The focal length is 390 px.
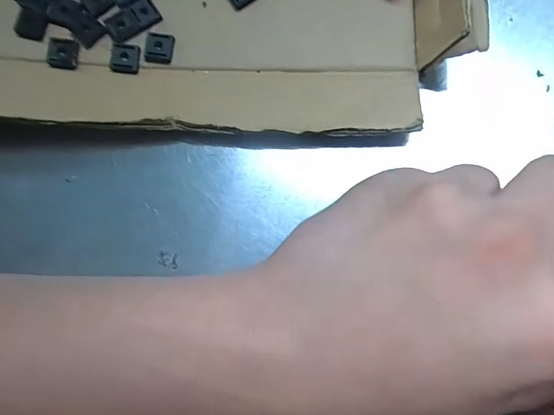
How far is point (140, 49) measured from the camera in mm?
192

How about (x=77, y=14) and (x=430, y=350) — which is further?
(x=77, y=14)

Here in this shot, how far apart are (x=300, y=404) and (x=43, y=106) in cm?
17.8

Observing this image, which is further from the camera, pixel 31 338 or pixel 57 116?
pixel 31 338

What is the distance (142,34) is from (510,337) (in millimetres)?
197

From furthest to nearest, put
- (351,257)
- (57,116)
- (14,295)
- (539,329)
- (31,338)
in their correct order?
(31,338), (14,295), (57,116), (351,257), (539,329)

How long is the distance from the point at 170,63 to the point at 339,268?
13.9 cm

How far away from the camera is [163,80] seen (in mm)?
194

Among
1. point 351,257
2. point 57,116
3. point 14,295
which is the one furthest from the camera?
point 14,295

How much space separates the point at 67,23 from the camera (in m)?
0.192

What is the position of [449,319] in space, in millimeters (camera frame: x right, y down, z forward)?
(45, 29, 100)

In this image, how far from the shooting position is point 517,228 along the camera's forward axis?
0.100 metres

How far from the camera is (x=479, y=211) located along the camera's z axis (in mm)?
105

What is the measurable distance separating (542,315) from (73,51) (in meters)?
0.217

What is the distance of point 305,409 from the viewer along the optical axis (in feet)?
0.377

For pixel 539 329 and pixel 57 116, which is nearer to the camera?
pixel 539 329

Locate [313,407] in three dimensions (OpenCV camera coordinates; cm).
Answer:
(1.1, 5.9, 11.4)

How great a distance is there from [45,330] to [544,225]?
11.94 inches

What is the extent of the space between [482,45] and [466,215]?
0.346 feet

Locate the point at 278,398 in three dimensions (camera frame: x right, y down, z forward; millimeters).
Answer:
(1, 56, 114)

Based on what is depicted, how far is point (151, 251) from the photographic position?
0.323 m

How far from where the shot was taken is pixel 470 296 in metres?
0.099

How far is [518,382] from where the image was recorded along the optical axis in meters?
0.097
